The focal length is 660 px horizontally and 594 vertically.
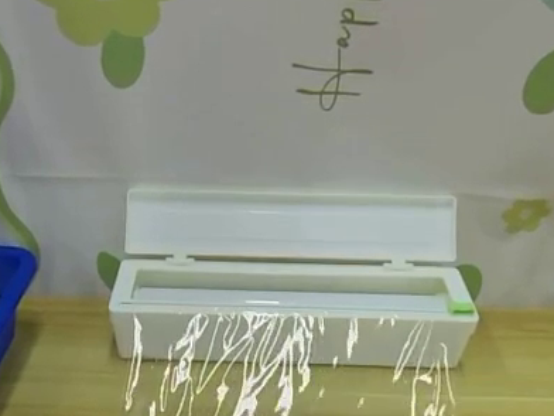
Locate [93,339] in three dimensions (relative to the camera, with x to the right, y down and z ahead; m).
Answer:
(-0.189, 0.149, 0.651)

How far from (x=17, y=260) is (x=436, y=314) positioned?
0.40m

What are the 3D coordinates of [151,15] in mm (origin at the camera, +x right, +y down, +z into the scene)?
(-109, -182, 584)

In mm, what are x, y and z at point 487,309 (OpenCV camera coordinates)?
(235, 127, 752)

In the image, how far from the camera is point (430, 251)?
0.68 meters

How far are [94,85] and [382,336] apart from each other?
0.37m

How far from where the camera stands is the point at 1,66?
60.0 centimetres

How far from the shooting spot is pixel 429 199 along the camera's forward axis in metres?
0.69

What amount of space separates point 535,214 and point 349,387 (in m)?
0.30

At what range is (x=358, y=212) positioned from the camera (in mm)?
688

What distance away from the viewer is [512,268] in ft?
2.43

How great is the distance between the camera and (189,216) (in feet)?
2.22

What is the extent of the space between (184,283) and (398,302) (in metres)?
0.22

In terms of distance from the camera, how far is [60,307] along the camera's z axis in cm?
68.6

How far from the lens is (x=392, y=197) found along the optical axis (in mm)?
693

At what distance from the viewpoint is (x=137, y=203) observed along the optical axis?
0.67 meters

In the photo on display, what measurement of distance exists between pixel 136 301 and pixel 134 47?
257mm
